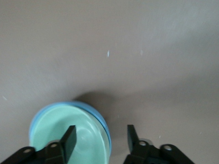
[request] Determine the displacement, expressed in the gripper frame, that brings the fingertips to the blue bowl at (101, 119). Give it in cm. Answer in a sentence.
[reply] I'd say 0.2cm left, 0.2cm up and 2.9cm forward.
